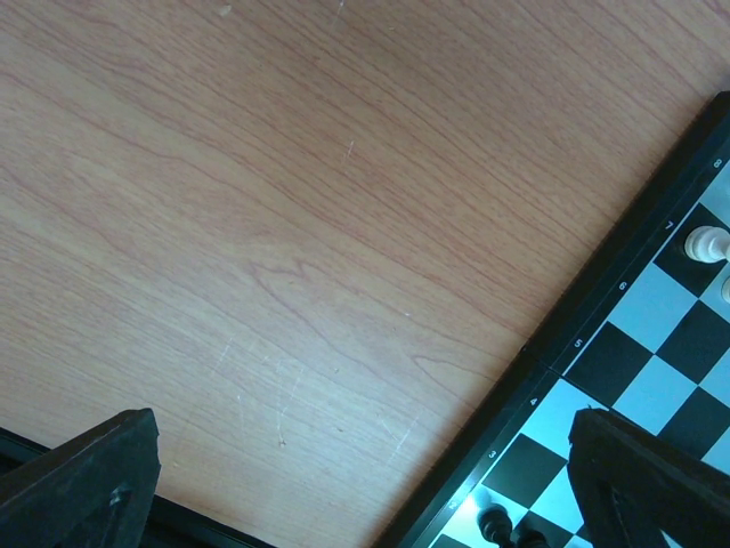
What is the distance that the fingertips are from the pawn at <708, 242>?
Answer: 17.8 cm
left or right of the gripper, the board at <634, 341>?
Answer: right
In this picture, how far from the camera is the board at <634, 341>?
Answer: 20.1 cm
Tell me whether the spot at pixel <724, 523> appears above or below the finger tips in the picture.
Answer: below
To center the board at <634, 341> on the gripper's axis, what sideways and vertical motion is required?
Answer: right: 12.3 cm, then down: 4.0 cm
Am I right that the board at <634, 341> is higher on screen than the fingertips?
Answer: yes
